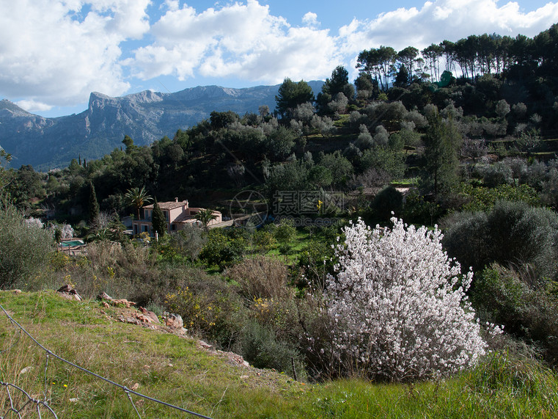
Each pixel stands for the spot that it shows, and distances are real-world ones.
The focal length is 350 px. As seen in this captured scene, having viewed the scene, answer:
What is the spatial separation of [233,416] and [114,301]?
4.82 metres

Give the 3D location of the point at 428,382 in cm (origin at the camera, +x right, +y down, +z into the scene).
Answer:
(166, 192, 384)

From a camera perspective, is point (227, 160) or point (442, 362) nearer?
point (442, 362)

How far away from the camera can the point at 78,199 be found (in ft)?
145

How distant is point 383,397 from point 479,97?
47.0m

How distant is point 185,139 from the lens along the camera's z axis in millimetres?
50529

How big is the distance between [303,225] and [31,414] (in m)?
19.9

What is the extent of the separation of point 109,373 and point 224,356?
1646mm

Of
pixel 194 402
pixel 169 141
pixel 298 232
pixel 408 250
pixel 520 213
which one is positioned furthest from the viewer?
pixel 169 141

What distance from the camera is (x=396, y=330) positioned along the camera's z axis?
15.0ft

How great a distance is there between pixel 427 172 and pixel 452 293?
57.9ft

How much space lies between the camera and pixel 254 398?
11.2ft

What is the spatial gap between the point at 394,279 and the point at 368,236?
2.14m

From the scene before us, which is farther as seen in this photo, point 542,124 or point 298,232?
point 542,124

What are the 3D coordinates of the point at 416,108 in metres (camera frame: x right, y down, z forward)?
(17.02, -12.39, 42.84)

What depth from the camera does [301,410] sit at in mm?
3141

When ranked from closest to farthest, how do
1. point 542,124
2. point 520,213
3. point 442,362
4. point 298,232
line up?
point 442,362 < point 520,213 < point 298,232 < point 542,124

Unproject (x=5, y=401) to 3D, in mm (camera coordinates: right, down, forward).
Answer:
(-2233, 1564, 2923)

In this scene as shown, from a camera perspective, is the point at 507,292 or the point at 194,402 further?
the point at 507,292

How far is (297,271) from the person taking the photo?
10.9m

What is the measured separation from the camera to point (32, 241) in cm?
806

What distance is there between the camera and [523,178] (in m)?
22.4

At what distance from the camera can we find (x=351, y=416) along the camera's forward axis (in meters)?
2.80
